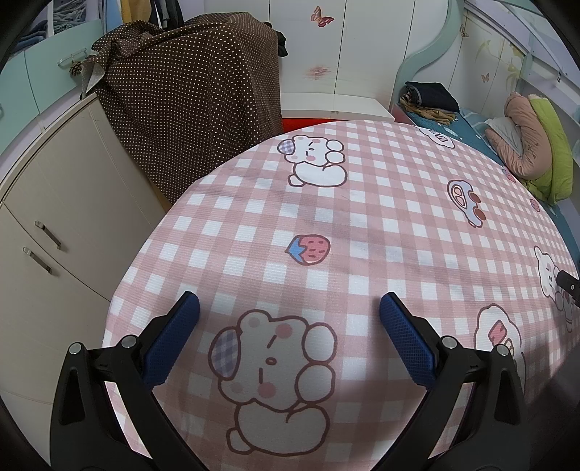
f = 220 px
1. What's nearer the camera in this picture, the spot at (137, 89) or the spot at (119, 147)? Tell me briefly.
That would be the spot at (137, 89).
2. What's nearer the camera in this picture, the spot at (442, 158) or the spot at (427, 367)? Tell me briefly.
That would be the spot at (427, 367).
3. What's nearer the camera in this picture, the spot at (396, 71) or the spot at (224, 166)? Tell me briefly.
That would be the spot at (224, 166).
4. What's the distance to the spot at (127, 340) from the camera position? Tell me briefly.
It's 6.1 cm away.
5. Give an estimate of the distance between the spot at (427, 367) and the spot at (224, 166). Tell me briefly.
approx 19.5 cm
